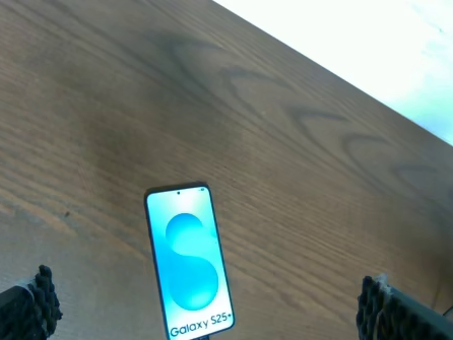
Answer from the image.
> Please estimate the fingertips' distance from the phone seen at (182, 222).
26.1 centimeters.
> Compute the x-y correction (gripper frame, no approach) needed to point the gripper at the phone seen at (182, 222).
3.1 centimeters to the left, then 12.2 centimeters down.
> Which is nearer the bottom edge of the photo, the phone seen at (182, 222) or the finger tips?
The finger tips.
